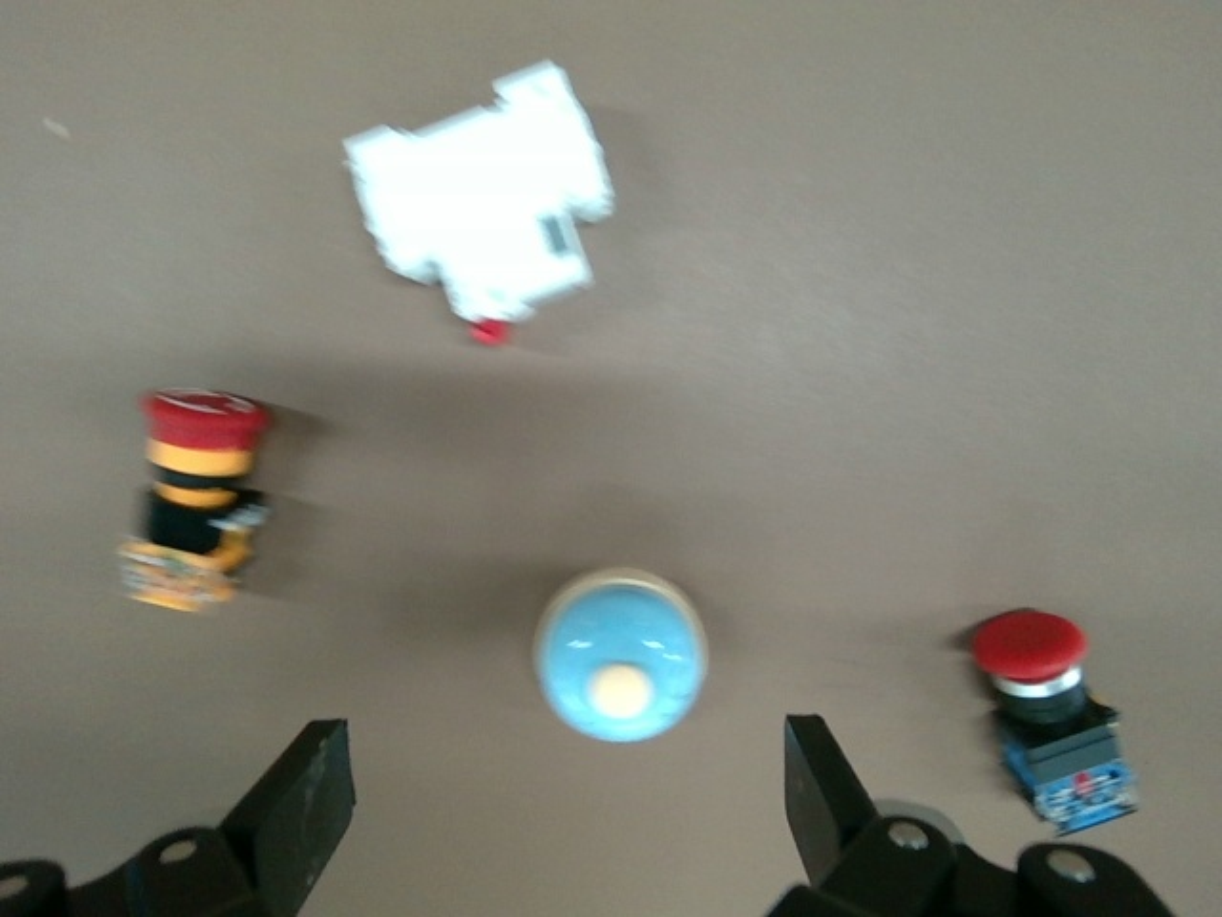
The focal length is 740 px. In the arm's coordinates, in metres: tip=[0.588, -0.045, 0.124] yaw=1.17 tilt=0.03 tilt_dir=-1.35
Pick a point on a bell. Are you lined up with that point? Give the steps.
Bell: at (619, 652)
Where the gripper would land: (592, 569)
Offset right in the image ≈ 0.011 m
Offset up in the image ≈ -0.023 m
Image right, in the arm's axes = (cos(yaw), sin(yaw)) = (cos(1.17), sin(1.17)) = (0.390, 0.921)
Image up, in the arm's axes = (-sin(yaw), cos(yaw)) = (-0.921, 0.390)
Move = offset right × image right + offset up × image up = 0.011 × (0.390, 0.921) + (-0.023) × (-0.921, 0.390) = (0.025, 0.001) m
Goal = tip + move = (0.588, -0.045) + (0.025, 0.001) = (0.613, -0.044) m
Distance to move = √(0.025² + 0.001²) = 0.025 m
Lined up (within 0.02 m)? 0.025 ≥ 0.02, so no
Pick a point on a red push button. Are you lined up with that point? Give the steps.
Red push button: at (1045, 719)
Where the gripper would land: (592, 569)
Offset right in the image ≈ 0.170 m
Offset up in the image ≈ -0.053 m
Image right, in the arm's axes = (cos(yaw), sin(yaw)) = (cos(1.17), sin(1.17)) = (0.390, 0.921)
Image up, in the arm's axes = (-sin(yaw), cos(yaw)) = (-0.921, 0.390)
Move = offset right × image right + offset up × image up = 0.170 × (0.390, 0.921) + (-0.053) × (-0.921, 0.390) = (0.115, 0.136) m
Goal = tip + move = (0.588, -0.045) + (0.115, 0.136) = (0.703, 0.091) m
Distance to move = √(0.115² + 0.136²) = 0.178 m
Lined up (within 0.02 m)? 0.178 ≥ 0.02, so no
